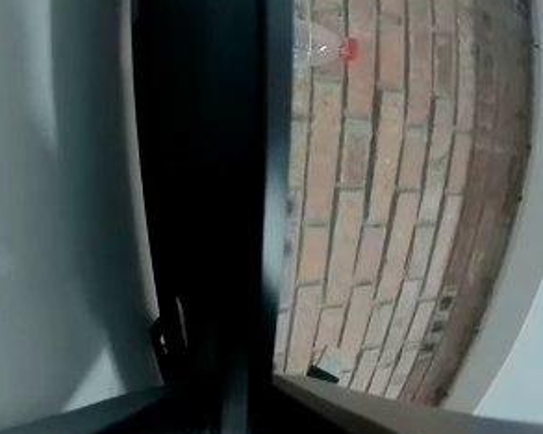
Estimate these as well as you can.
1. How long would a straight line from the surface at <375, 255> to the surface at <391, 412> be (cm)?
about 54.1cm
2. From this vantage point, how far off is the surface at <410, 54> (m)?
about 0.478m
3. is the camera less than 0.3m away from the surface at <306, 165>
no
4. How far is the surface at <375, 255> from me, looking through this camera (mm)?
about 570mm
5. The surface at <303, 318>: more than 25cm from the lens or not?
yes
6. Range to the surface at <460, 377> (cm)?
about 67.8cm
